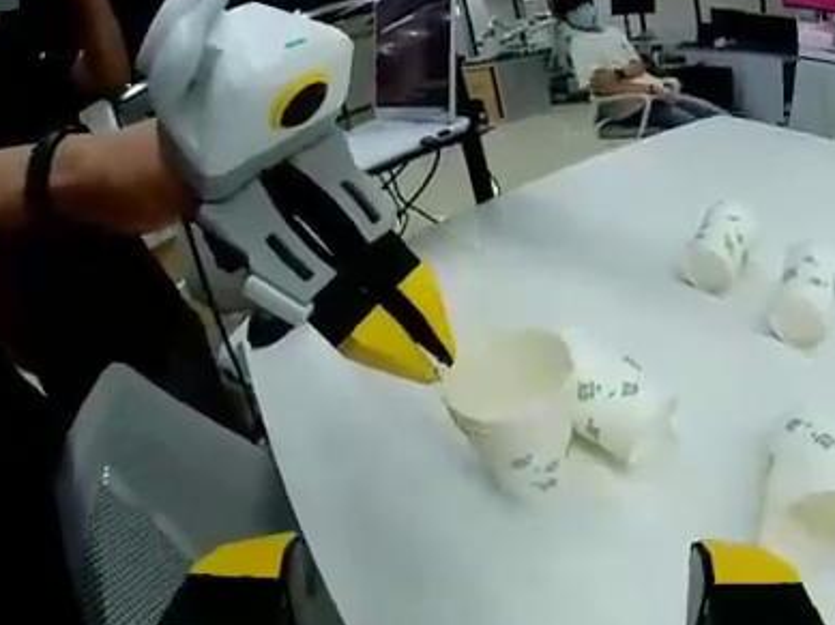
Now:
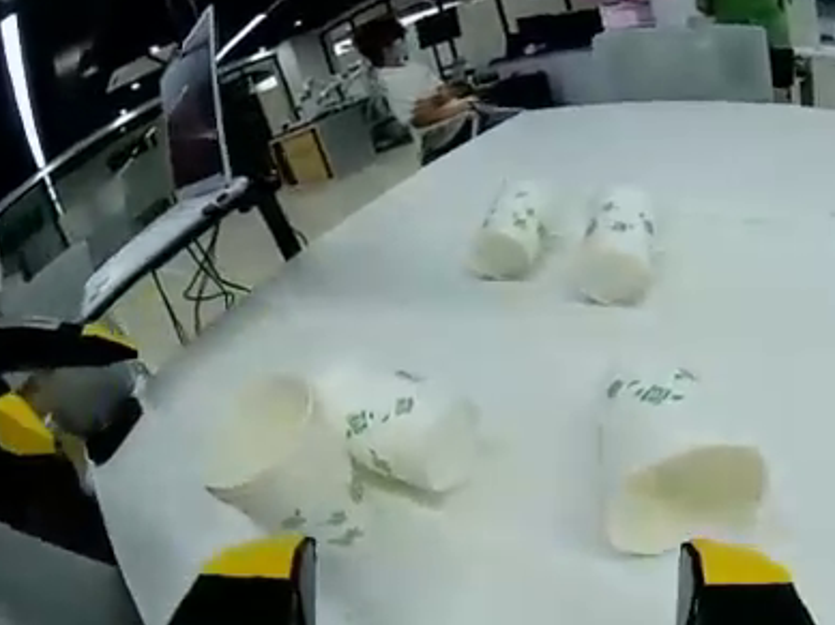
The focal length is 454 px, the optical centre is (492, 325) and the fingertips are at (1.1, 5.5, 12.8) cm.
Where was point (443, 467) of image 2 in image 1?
[641, 446]
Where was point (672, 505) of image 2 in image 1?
[810, 528]
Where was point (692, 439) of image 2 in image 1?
out of view
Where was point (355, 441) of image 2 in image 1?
[579, 406]
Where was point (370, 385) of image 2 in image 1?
[601, 361]
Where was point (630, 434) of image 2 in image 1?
[797, 466]
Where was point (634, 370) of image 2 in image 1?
[811, 414]
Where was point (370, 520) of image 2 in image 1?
[566, 474]
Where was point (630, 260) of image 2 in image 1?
[817, 314]
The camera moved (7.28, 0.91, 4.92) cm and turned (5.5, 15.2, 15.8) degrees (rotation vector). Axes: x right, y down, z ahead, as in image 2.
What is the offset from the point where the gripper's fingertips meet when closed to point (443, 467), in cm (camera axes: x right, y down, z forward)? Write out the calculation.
In image 1: (641, 446)
Lens distortion: too large to triangulate
Depth ≈ 23.8 cm
Right of the camera ≈ -2.7 cm
Down from the camera ≈ 7.7 cm
Offset = (right, down, depth) - fingertips = (-2.7, 7.7, 23.8) - (1.1, 5.5, 12.8) = (-3.8, 2.2, 11.0) cm
If I closed now, would that point be between the fingertips? no
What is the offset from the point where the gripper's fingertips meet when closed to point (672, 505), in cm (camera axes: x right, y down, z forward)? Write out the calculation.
In image 1: (810, 528)
Lens distortion: too large to triangulate
Depth ≈ 17.6 cm
Right of the camera ≈ 7.9 cm
Down from the camera ≈ 7.9 cm
Offset = (right, down, depth) - fingertips = (7.9, 7.9, 17.6) - (1.1, 5.5, 12.8) = (6.8, 2.4, 4.8) cm
If I closed now, would that point be between the fingertips? no
